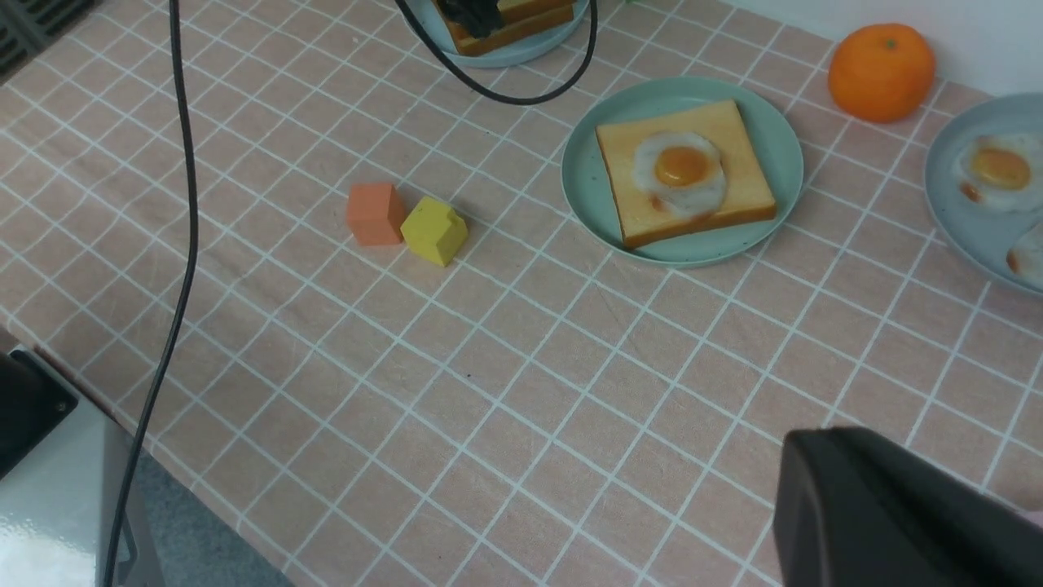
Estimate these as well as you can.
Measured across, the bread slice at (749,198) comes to 11.2cm.
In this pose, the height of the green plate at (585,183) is 1.6cm.
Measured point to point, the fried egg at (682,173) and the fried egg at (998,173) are 23.4cm apart.
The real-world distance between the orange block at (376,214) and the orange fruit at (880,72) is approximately 39.8cm.
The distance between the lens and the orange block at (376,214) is 56.4cm.
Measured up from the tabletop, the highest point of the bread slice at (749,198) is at 3.5cm.
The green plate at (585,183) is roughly 18.7cm across.
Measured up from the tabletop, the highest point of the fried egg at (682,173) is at 3.5cm.
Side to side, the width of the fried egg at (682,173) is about 6.8cm.
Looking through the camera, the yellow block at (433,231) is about 55.2cm away.
